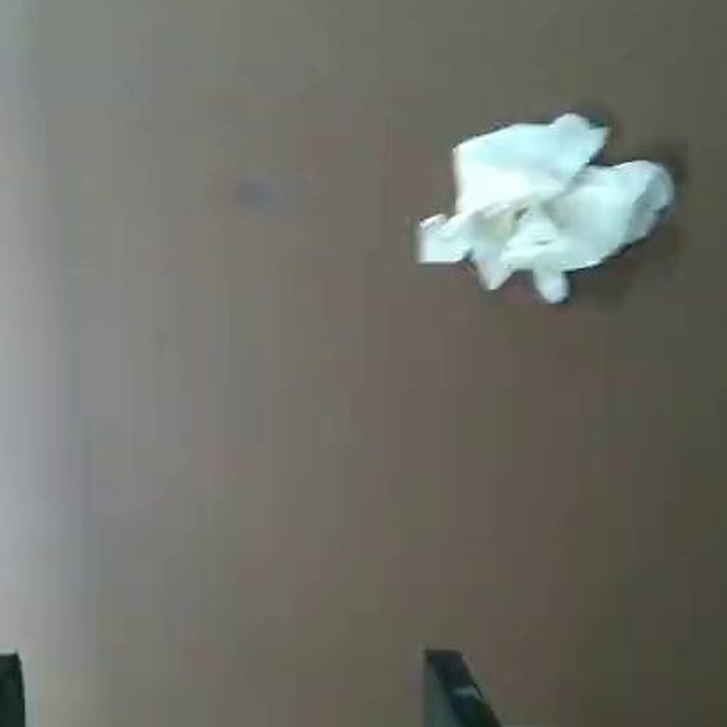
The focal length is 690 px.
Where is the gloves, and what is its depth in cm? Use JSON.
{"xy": [546, 205], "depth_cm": 58.8}
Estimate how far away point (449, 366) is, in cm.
61.4
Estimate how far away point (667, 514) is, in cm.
63.4
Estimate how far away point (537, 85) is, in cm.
57.6
